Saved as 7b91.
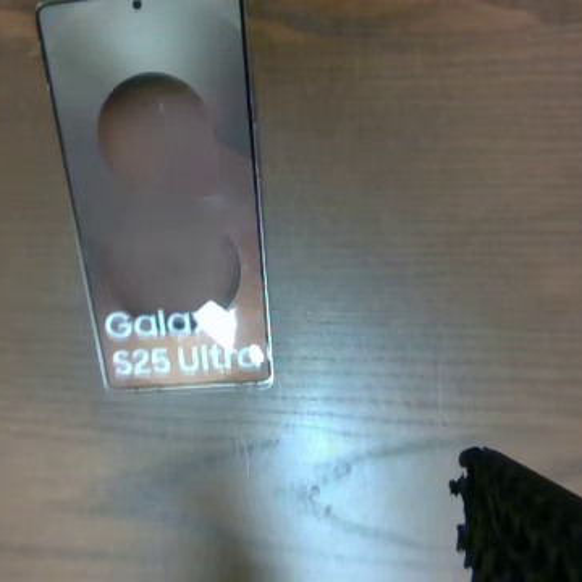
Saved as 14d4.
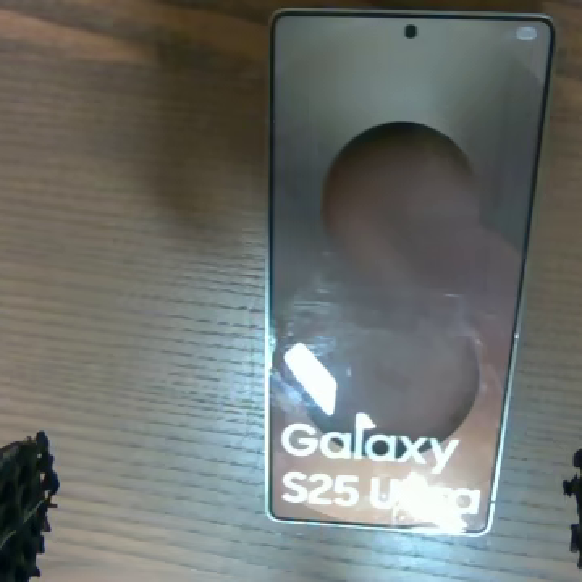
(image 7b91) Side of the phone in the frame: left.
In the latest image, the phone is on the right.
